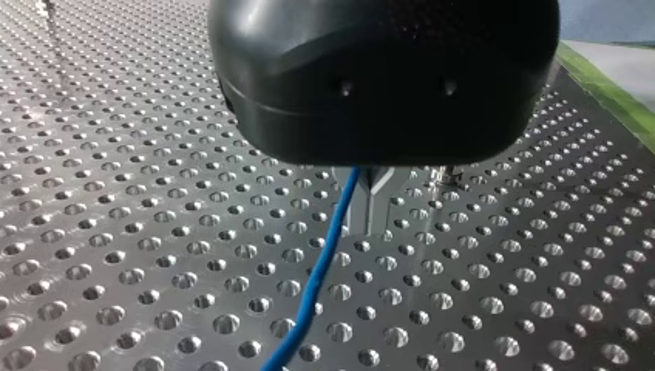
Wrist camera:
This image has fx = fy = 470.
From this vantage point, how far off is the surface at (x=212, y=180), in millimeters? Close to 244mm.
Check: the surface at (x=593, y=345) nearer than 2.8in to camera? Nope
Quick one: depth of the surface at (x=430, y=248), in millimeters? Roughly 213mm.
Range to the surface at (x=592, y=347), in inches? Estimated at 6.8in.
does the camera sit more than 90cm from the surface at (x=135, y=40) Nope
